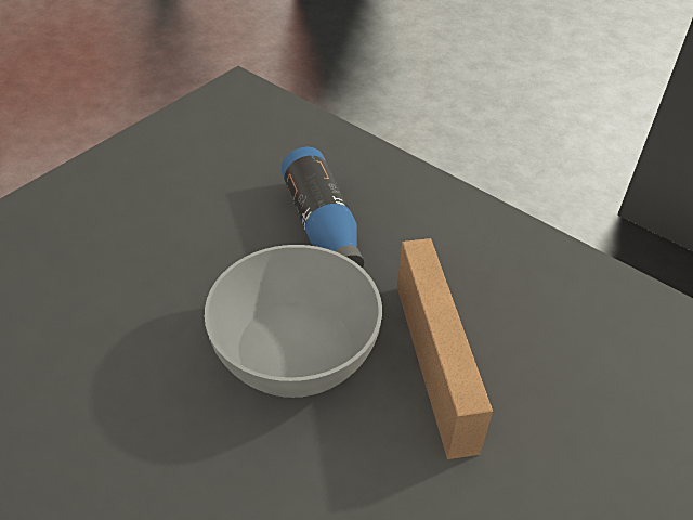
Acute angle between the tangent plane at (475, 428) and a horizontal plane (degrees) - 90°
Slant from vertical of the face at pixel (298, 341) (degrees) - 90°
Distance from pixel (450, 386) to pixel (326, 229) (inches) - 8 inches
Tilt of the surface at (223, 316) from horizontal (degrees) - 67°
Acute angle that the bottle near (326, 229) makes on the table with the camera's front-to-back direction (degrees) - 20°
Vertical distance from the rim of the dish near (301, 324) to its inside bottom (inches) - 2 inches
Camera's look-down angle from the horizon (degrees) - 46°
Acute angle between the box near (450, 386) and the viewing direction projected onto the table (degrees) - 11°
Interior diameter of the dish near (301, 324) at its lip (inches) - 5 inches
